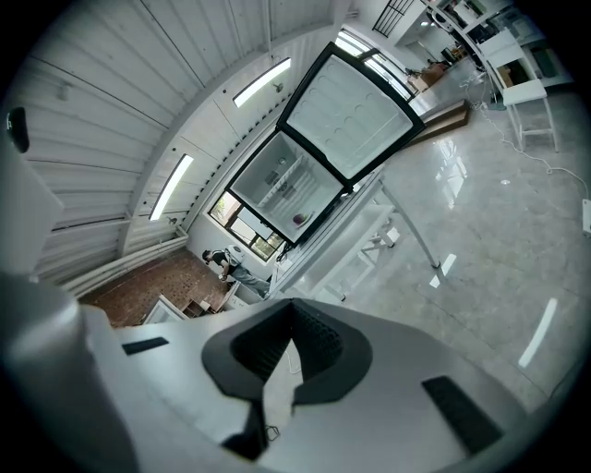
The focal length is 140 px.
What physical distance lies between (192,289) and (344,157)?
3494mm

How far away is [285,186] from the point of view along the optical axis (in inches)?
32.50

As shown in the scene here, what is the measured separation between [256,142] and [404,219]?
11.795ft

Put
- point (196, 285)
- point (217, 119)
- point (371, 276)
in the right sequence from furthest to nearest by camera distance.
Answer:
1. point (196, 285)
2. point (217, 119)
3. point (371, 276)

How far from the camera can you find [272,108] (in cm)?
275.9

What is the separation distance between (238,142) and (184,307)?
375.2cm

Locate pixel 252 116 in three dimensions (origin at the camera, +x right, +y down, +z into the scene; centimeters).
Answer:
(-92.3, -256.8, 248.0)

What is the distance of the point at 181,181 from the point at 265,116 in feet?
8.12

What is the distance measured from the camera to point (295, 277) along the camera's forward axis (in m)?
0.60

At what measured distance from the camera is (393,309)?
764 mm

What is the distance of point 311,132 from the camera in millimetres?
509

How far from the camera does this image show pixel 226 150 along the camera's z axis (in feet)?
8.95

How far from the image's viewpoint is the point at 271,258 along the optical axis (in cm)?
353.9

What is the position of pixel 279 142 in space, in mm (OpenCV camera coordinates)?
(-78, -467, 643)

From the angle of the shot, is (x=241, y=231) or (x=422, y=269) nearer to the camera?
(x=422, y=269)

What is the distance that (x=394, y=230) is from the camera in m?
1.25

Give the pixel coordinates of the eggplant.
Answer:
[298, 219]

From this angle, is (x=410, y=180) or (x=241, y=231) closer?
(x=410, y=180)
